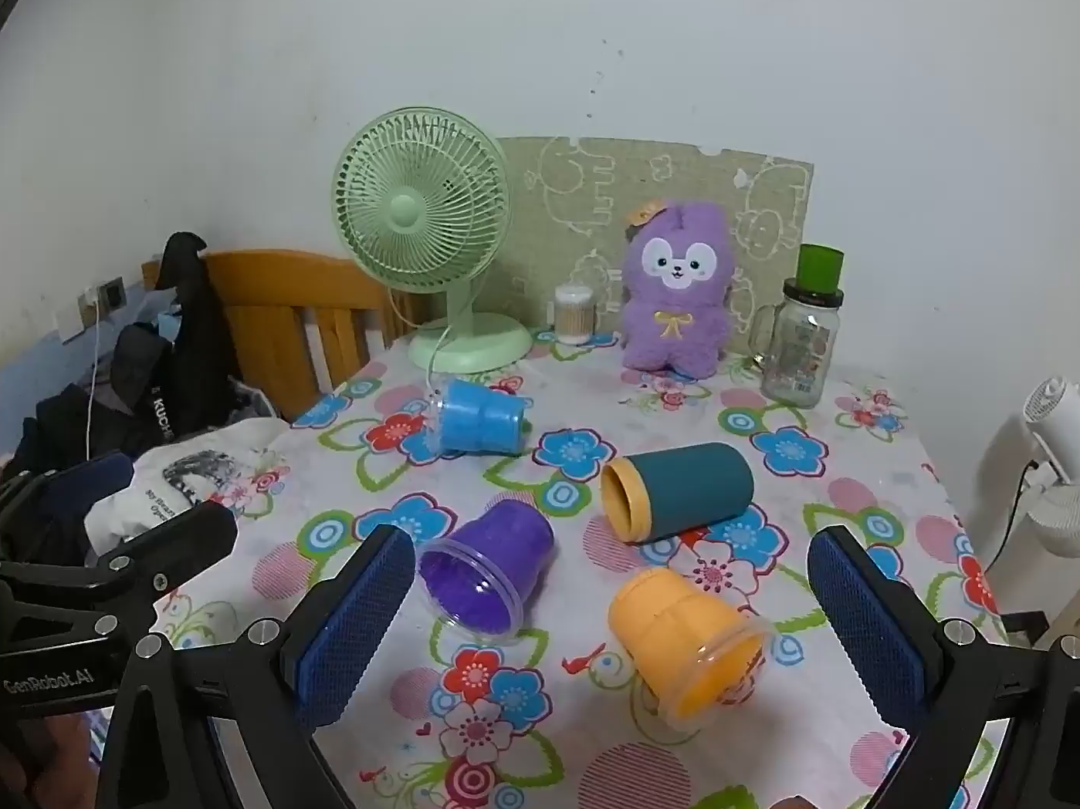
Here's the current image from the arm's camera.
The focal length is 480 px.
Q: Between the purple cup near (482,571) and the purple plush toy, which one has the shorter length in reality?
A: The purple cup.
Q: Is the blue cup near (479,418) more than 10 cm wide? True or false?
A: False.
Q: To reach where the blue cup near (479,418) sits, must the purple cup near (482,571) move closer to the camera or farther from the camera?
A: Farther.
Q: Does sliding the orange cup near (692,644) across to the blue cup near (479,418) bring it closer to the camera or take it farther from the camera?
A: Farther.
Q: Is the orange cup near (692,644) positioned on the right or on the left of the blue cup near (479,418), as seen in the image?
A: Right.
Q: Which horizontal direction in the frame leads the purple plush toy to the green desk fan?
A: Left.
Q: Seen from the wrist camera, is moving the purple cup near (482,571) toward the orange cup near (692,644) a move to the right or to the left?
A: Right.
